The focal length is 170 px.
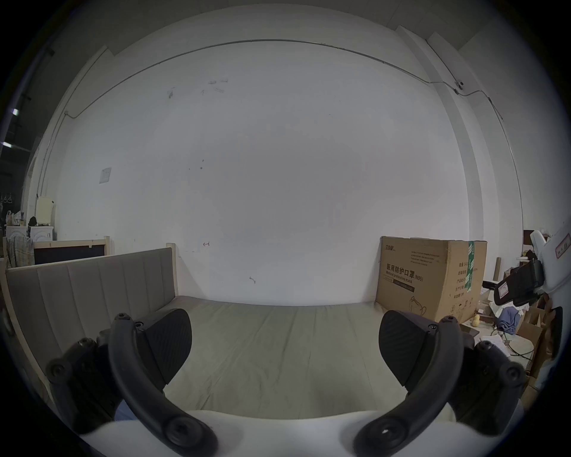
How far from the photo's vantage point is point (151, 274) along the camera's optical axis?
766 mm

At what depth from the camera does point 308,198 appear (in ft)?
3.68

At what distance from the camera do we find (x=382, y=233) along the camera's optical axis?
1141 millimetres

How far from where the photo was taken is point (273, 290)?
3.608 feet

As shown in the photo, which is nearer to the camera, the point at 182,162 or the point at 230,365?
the point at 230,365

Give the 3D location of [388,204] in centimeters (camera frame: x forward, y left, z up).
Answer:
(114.3, -79.4, 18.9)

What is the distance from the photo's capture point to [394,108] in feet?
3.77

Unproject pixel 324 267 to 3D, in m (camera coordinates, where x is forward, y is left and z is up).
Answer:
(1.120, -0.267, -0.262)

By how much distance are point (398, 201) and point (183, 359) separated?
1468mm

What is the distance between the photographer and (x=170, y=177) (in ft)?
3.52

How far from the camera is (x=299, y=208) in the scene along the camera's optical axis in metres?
1.12

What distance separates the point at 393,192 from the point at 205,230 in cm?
143.7

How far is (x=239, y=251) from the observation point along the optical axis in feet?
3.60

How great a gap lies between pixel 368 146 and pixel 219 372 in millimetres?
1624

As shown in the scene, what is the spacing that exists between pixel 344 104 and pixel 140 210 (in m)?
1.94

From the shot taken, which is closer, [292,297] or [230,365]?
[230,365]

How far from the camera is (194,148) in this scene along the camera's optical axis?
1.09 metres

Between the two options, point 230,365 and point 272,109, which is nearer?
point 230,365

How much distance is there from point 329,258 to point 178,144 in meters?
1.47

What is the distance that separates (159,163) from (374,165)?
1.73 meters

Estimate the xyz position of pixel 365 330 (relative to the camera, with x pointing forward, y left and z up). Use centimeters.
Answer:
(72.1, -41.4, -53.1)
